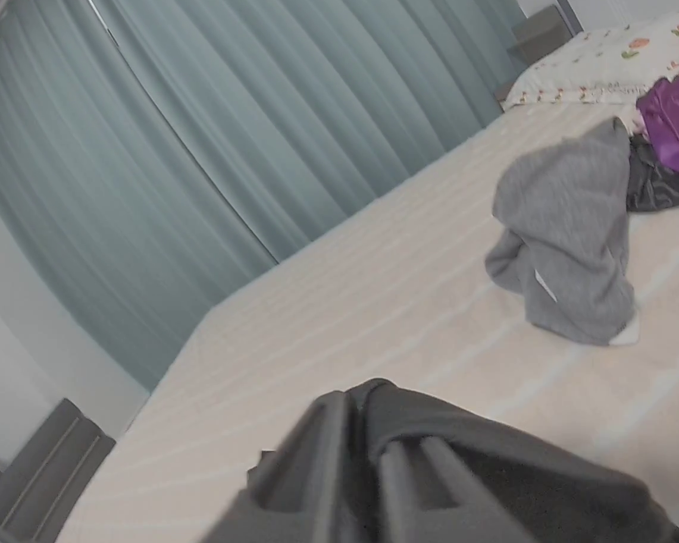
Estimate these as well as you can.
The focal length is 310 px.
(1) For this image, determine the depth of the surface at <357, 91>. Reply in plain English.
Solution: The scene depth at the surface at <357, 91> is 3.9 feet.
(2) For this image, determine the depth of the surface at <150, 140>. Reply in plain English.
Solution: The scene depth at the surface at <150, 140> is 4.3 feet.
(3) For this image, determine the depth of the surface at <252, 88>. Reply in plain English.
Solution: The scene depth at the surface at <252, 88> is 3.9 feet.
(4) For this image, determine the depth of the surface at <132, 212>. Reply in plain English.
Solution: The scene depth at the surface at <132, 212> is 4.9 feet.
